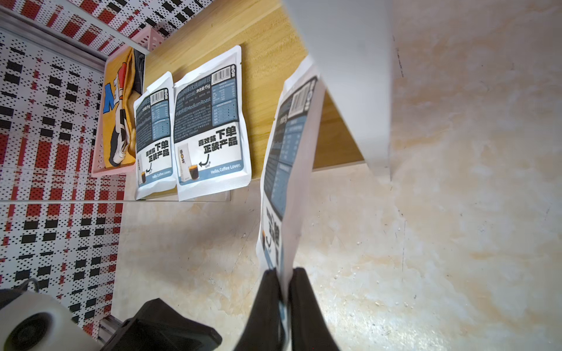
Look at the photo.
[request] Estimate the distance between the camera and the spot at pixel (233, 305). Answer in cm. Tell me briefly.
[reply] Close to 36.3 cm.
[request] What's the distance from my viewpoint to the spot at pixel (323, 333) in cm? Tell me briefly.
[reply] Maybe 6.0 cm.
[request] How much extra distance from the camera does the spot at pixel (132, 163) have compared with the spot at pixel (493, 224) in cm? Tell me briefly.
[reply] Roughly 25.2 cm.
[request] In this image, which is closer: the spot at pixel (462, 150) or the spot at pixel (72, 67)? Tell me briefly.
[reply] The spot at pixel (462, 150) is in front.
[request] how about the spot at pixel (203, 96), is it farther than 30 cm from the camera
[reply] No
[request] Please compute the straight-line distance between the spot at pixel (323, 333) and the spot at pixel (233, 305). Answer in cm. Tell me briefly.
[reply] Best guess: 36.9 cm.
